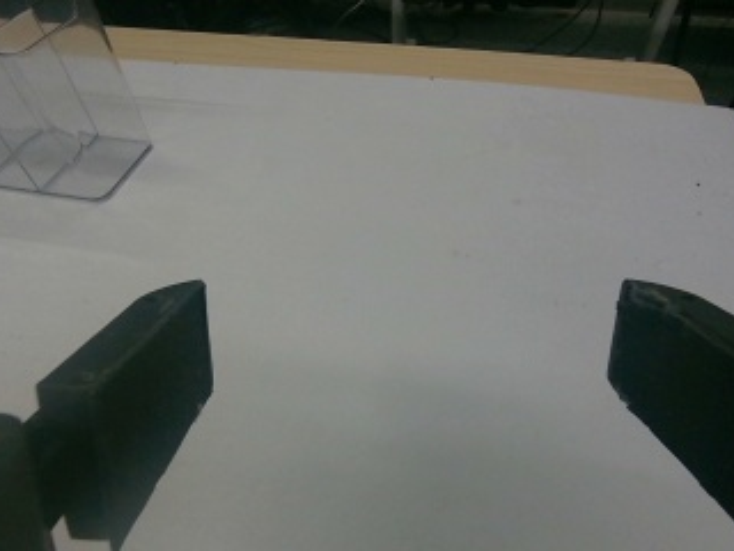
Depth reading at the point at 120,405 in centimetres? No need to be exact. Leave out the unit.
7
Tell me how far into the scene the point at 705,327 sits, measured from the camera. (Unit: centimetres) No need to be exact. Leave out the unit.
8
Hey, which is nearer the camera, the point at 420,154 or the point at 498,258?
point at 498,258
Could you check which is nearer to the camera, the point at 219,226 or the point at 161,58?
point at 219,226
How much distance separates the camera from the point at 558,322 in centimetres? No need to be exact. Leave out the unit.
21
